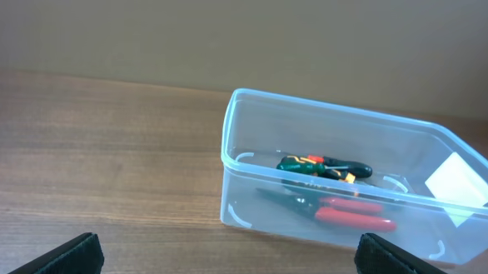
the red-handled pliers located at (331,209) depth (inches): 10.6
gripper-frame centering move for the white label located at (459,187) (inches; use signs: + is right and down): +11.4, +4.7
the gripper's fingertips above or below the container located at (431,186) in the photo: below
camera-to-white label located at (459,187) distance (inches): 13.4
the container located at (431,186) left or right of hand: right
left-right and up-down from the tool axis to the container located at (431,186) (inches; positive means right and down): +11.3, +5.6
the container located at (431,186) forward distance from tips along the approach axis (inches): 10.0
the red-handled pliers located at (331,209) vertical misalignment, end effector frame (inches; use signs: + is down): +3.9
